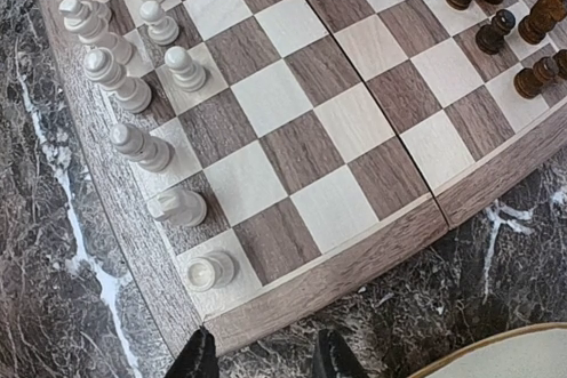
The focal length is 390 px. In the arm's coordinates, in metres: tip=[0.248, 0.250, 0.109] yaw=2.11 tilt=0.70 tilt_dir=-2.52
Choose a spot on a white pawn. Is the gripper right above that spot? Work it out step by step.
White pawn: at (164, 30)
Spot straight below the gripper: (278, 306)
Error right in the image ~ -0.057 m
Error up in the image ~ 0.134 m
Image right, in the arm's axes = (cos(yaw), sin(yaw)) = (cos(2.11), sin(2.11)) = (-0.513, 0.858)
Image up, in the arm's axes = (-sin(yaw), cos(yaw)) = (-0.858, -0.513)
Move = error right * image right + error up * image up = -0.057 * (-0.513, 0.858) + 0.134 * (-0.858, -0.513) = (-0.086, -0.118) m
New position = tip + move = (0.248, 0.250) + (-0.086, -0.118) = (0.162, 0.132) m
Distance to move = sqrt((-0.086)**2 + (-0.118)**2) = 0.146 m
Lined up (within 0.02 m)? 0.146 >= 0.02, so no
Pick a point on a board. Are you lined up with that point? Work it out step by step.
Board: at (351, 127)
Spot straight below the gripper: (278, 306)
Error right in the image ~ 0.035 m
Error up in the image ~ 0.082 m
Image right, in the arm's axes = (cos(yaw), sin(yaw)) = (cos(2.11), sin(2.11)) = (-0.513, 0.858)
Image up, in the arm's axes = (-sin(yaw), cos(yaw)) = (-0.858, -0.513)
Move = error right * image right + error up * image up = 0.035 * (-0.513, 0.858) + 0.082 * (-0.858, -0.513) = (-0.088, -0.012) m
New position = tip + move = (0.248, 0.250) + (-0.088, -0.012) = (0.160, 0.238) m
Distance to move = sqrt((-0.088)**2 + (-0.012)**2) = 0.089 m
Lined up (within 0.02 m)? 0.089 >= 0.02, so no
